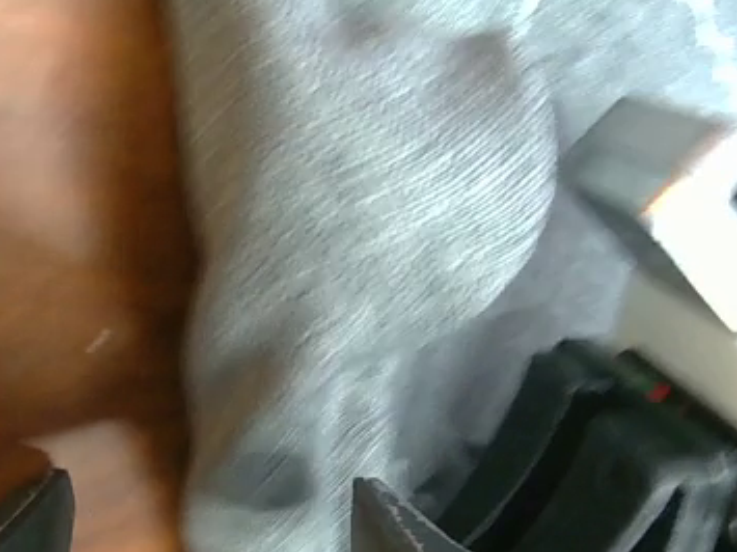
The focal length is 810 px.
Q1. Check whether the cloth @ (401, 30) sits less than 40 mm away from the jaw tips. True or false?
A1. False

